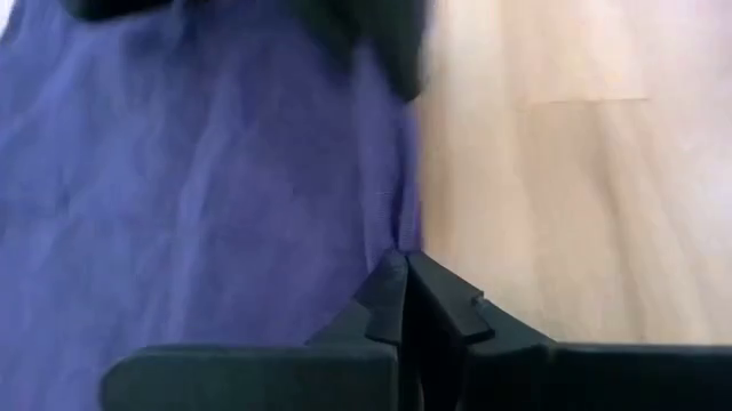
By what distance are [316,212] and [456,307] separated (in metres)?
0.067

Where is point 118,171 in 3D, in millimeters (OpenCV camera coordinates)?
(-97, -15, 142)

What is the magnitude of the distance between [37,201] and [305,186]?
10.6 centimetres

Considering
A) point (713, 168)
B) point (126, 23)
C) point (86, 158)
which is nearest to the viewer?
point (713, 168)

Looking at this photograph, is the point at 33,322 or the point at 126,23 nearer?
the point at 33,322

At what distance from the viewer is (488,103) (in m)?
0.135

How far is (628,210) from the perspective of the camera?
4.47 inches

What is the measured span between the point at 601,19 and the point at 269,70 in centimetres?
13.3

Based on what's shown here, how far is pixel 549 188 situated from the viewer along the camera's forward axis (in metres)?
0.119

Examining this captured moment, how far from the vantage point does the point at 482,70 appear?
0.464 ft

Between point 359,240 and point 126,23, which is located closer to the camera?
point 359,240

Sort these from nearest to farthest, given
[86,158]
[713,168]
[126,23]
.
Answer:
[713,168]
[86,158]
[126,23]

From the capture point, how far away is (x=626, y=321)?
10.1 cm

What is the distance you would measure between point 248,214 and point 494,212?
0.082 m

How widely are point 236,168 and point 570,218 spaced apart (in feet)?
0.374

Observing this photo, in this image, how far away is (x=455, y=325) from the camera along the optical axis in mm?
64

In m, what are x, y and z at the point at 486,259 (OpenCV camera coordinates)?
(0.036, 0.015, 0.112)

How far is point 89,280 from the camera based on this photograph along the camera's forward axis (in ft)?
0.414

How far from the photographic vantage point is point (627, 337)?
0.326 feet

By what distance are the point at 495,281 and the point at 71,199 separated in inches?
6.15

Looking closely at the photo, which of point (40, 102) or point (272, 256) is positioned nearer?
point (272, 256)

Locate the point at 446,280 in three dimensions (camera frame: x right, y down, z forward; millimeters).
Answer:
(17, 16, 83)

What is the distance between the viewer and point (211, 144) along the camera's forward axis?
0.461 ft
